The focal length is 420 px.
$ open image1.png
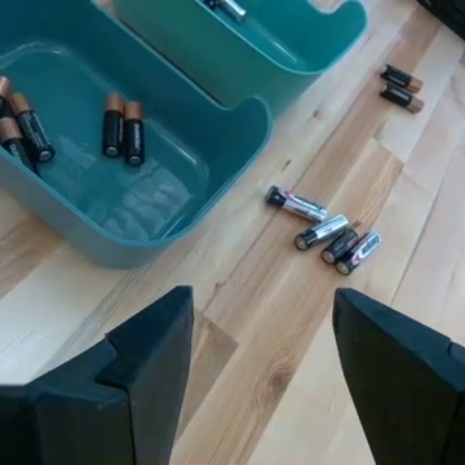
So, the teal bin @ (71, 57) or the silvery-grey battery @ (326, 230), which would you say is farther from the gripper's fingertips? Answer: the teal bin
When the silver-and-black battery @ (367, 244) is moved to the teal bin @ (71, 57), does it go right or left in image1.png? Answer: left
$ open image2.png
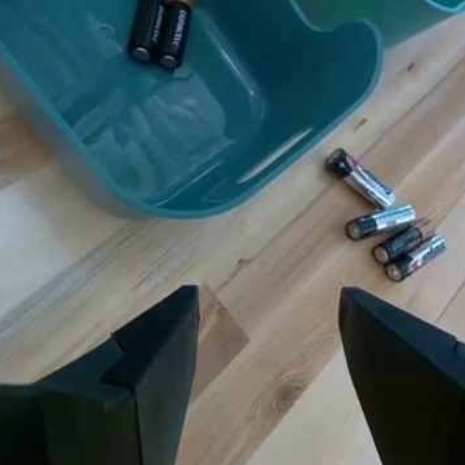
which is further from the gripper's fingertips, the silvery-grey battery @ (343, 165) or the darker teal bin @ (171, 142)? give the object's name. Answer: the silvery-grey battery
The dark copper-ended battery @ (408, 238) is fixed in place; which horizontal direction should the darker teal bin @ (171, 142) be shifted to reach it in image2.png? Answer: right
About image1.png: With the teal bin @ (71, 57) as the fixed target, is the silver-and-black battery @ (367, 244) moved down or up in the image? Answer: up
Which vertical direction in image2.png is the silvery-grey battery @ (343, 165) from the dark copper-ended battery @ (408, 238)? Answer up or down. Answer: up
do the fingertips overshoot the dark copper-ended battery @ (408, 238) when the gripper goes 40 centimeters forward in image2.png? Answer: yes
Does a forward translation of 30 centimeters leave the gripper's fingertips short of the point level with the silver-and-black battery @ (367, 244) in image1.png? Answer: no
